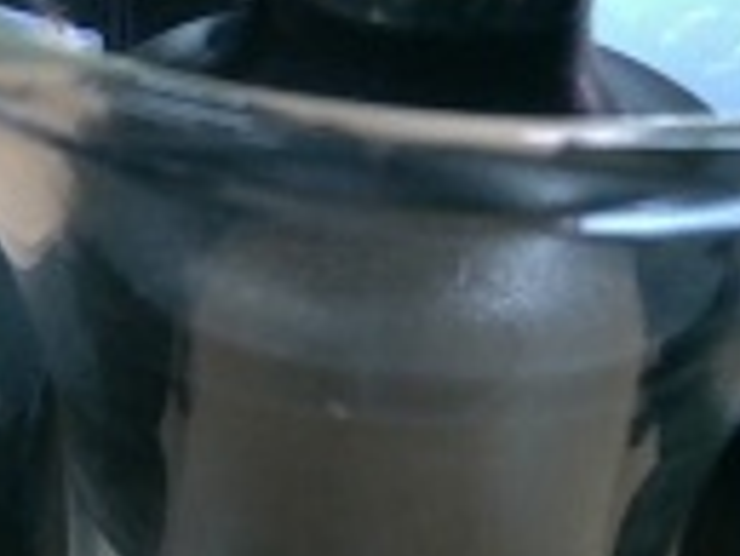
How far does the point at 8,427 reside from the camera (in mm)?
71

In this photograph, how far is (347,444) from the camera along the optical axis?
6.5 centimetres

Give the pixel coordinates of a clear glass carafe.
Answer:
(450, 381)

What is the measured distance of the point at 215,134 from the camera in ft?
0.16

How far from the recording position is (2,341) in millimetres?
80
